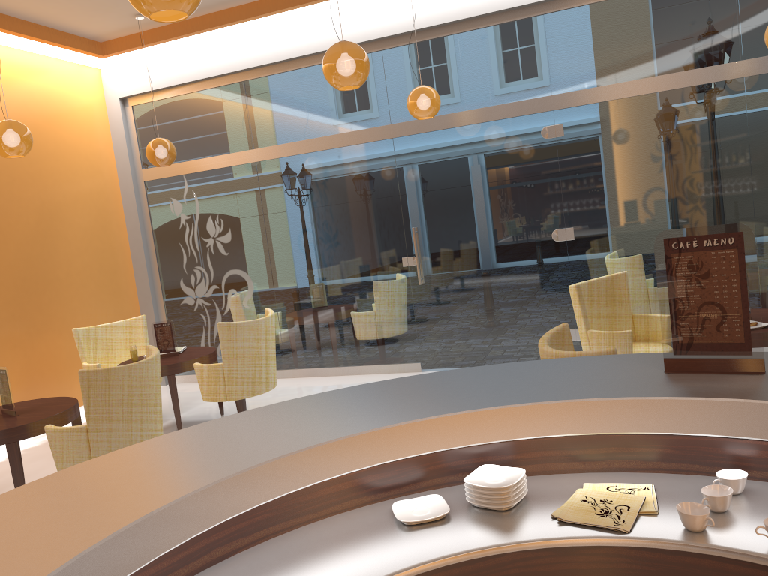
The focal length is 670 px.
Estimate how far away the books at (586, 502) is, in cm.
174.8
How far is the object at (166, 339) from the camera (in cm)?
608.1
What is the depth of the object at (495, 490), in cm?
187.9
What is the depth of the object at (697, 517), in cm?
158.7
